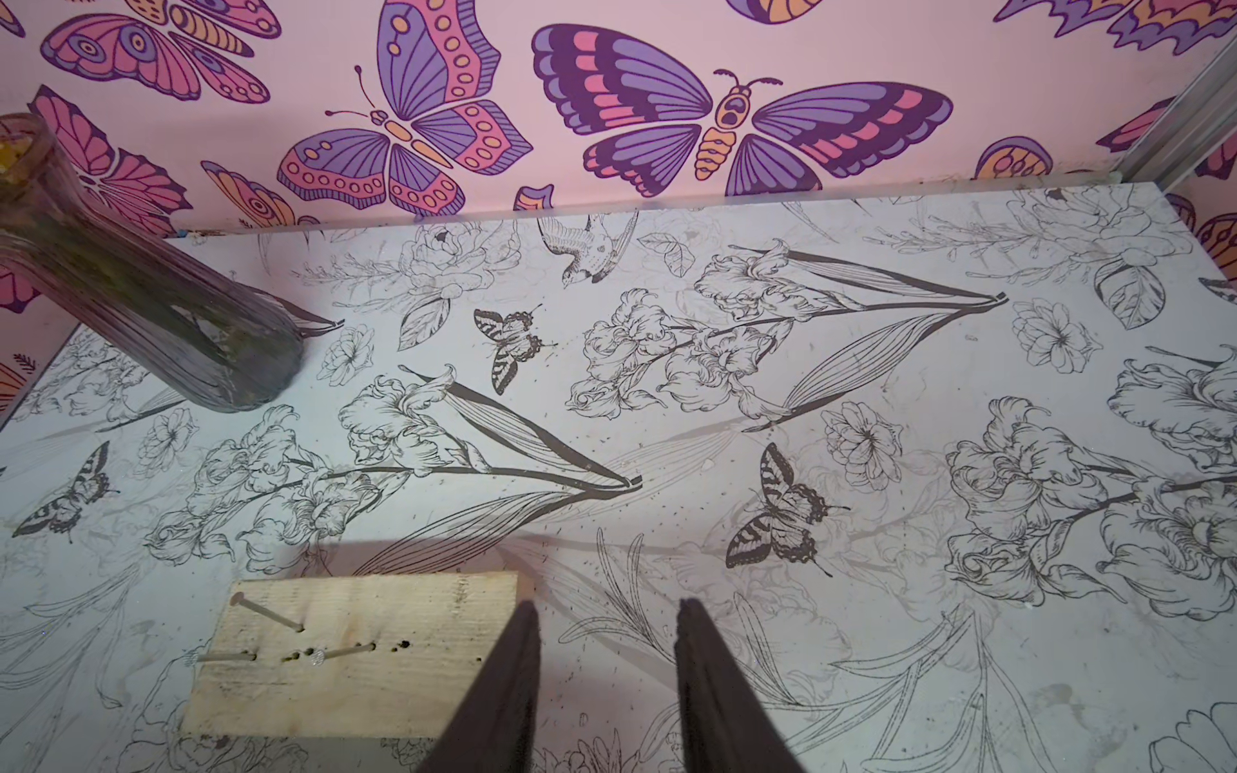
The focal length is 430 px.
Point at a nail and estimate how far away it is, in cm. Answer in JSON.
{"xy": [319, 656], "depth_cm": 26.6}
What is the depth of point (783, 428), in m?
0.336
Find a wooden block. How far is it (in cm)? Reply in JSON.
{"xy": [393, 690], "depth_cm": 25.2}
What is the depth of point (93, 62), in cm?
41.2
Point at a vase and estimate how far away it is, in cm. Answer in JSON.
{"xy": [212, 336], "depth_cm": 35.6}
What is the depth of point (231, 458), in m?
0.387
